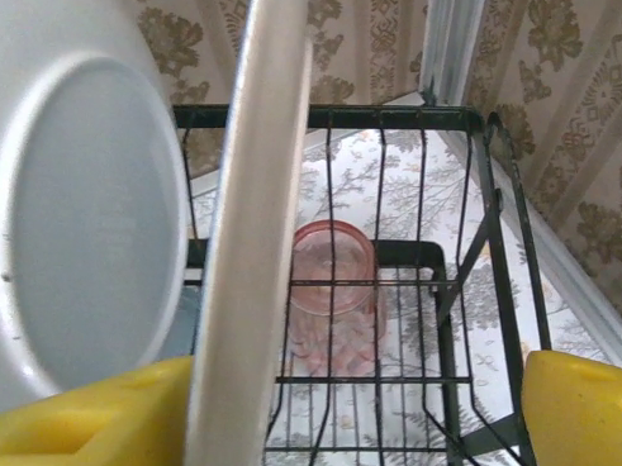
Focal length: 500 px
left-right and up-down from the gripper's centerline to the white plate at (94, 137) - Left: 8.2cm, up: 2.2cm
TCP to the white plate at (94, 137) along tool axis - 7.4cm
the translucent pink cup separation from fingertips - 20.3cm
